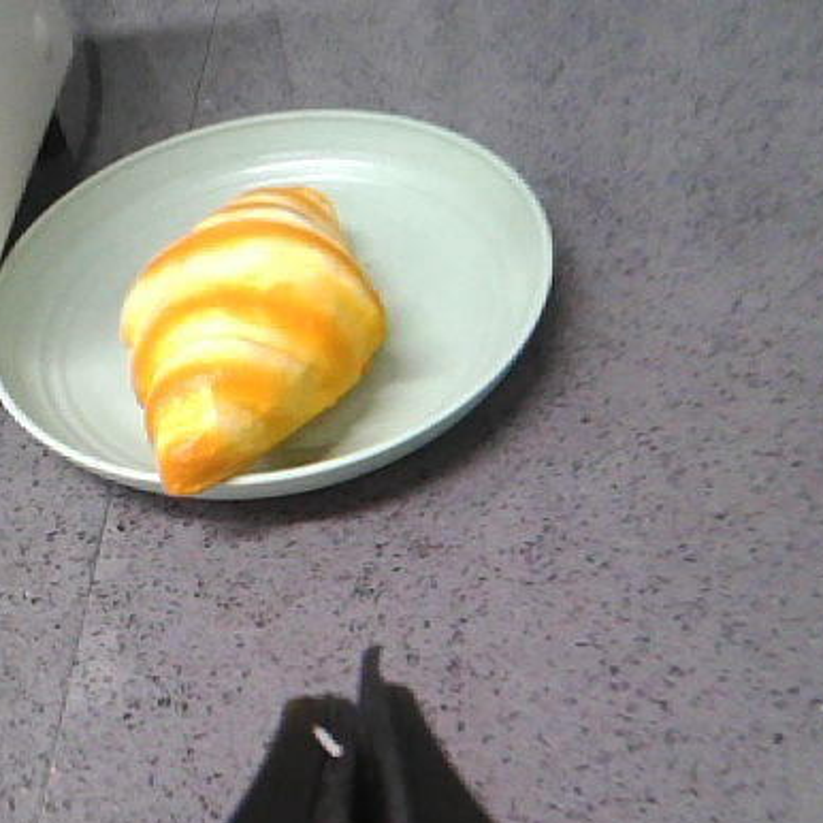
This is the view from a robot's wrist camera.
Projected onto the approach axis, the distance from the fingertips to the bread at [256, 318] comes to 0.199m.
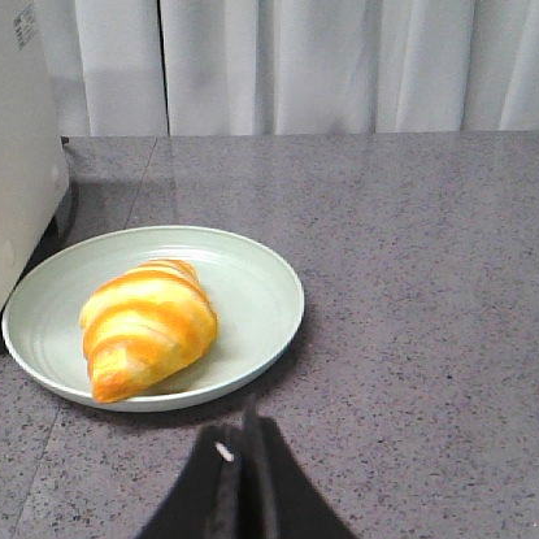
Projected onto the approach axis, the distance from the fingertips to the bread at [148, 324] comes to 0.229m.
